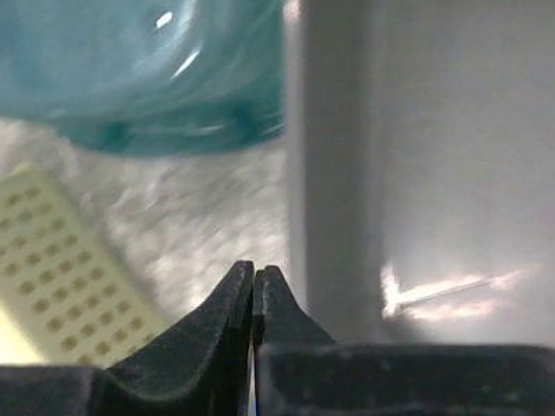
Input: I want to know how far the surface at column 320, row 173 is from the camera. In centimetres, please.
Output: 29
Input: If you stretched a string from the surface at column 406, row 219 straight to the surface at column 187, row 108, how long would it be, in centimetres?
Output: 14
Input: Roughly how much farther back than the surface at column 191, row 7 is the surface at column 186, row 257, in centimetres?
Output: 6
Input: What is the depth value of the surface at column 406, row 219, in centimetres?
Output: 28
